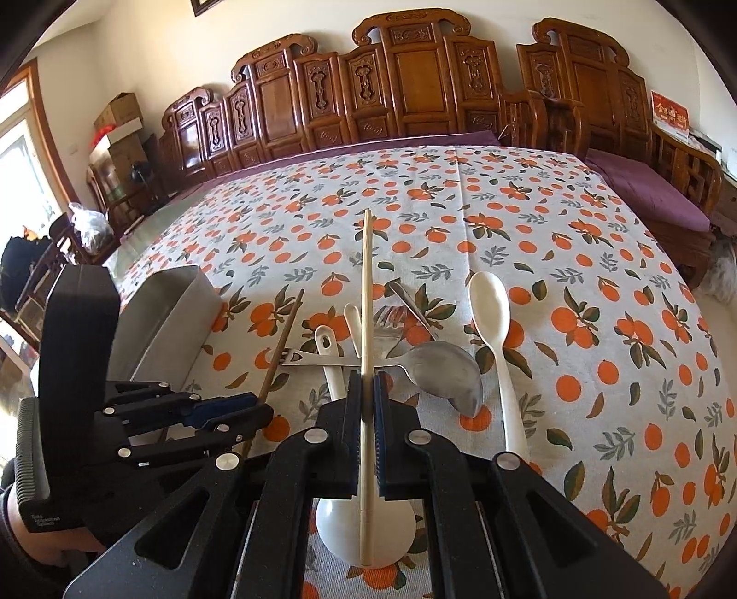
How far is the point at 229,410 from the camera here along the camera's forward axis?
16.6 centimetres

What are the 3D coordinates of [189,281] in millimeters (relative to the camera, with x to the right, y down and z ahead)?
(-215, -36, 295)

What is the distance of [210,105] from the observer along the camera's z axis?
1.164 meters

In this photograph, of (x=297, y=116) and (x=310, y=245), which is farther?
(x=297, y=116)

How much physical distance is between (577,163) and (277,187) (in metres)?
0.659

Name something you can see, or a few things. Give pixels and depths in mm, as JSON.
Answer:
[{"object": "pale chopstick", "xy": [365, 322], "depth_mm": 140}, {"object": "orange-print tablecloth", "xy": [575, 276], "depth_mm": 223}]

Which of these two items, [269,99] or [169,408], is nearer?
[169,408]

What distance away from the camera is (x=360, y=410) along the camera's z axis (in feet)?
0.317

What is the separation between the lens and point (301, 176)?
1.849ft

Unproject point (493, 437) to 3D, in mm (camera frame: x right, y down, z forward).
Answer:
(79, 79, 151)

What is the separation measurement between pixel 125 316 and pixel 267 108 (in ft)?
4.570

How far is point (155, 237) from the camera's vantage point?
0.588 metres

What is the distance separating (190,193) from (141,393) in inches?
66.86

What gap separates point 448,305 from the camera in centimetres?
23.3

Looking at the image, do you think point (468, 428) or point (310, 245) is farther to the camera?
point (310, 245)

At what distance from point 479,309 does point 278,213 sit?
0.372m

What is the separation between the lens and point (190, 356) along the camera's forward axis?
24.1 cm

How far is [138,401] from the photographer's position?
0.129 meters
